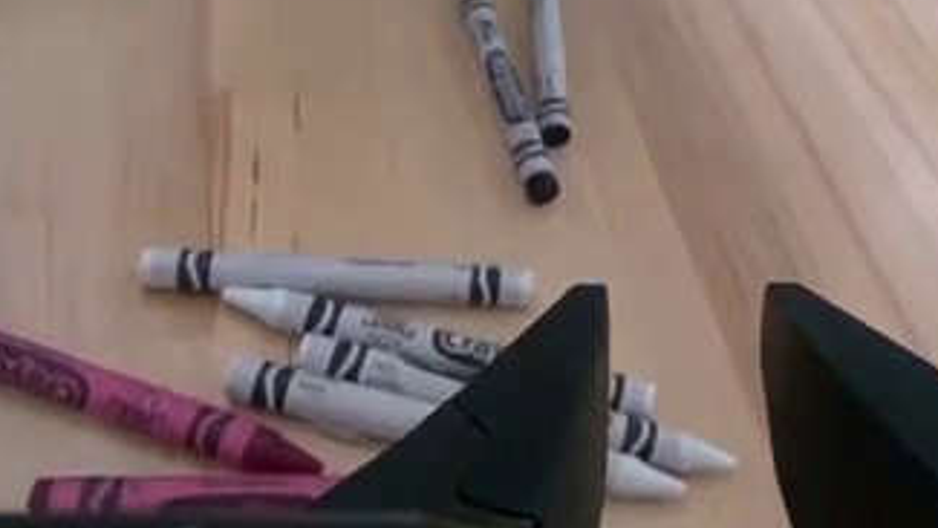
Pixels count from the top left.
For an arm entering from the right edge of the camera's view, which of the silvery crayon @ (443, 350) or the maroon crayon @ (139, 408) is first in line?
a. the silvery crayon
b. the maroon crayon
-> a. the silvery crayon
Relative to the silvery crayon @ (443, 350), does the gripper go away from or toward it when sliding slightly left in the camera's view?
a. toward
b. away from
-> a. toward
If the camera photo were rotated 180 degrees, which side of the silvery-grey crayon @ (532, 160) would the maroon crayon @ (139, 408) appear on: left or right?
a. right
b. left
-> a. right
